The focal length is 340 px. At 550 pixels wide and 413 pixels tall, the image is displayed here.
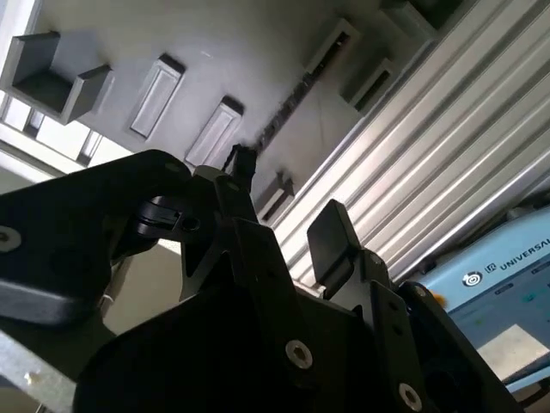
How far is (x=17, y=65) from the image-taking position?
0.188 meters

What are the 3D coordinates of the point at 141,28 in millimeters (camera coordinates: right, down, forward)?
(-83, -110, 210)

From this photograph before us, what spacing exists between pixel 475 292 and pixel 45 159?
382 mm

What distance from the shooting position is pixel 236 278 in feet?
0.259

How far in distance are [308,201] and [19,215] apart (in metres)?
0.238

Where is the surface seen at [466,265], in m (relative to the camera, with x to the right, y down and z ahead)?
(0.167, 0.052, 0.293)

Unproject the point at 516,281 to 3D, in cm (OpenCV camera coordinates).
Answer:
(22.3, 7.0, 31.1)

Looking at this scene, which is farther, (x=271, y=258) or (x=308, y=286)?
(x=308, y=286)

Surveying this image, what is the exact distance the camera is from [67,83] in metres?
0.225

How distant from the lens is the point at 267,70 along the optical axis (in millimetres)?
227

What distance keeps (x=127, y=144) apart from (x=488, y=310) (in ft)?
1.173

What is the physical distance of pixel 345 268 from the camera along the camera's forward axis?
12.4cm

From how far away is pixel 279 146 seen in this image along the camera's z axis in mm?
255

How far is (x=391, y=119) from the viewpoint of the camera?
25.6 cm

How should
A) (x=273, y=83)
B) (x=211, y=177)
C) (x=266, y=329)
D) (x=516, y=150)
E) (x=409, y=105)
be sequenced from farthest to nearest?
(x=516, y=150), (x=409, y=105), (x=273, y=83), (x=211, y=177), (x=266, y=329)

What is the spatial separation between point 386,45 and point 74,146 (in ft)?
0.775

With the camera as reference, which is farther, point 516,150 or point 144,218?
point 516,150

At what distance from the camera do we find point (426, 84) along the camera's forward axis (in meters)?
0.244

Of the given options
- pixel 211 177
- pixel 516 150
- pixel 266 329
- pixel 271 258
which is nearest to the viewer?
pixel 266 329

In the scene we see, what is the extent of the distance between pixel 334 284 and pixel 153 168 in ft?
0.250

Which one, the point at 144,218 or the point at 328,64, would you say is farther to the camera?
the point at 328,64

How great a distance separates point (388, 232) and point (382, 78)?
5.80 inches

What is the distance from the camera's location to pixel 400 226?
0.309 metres
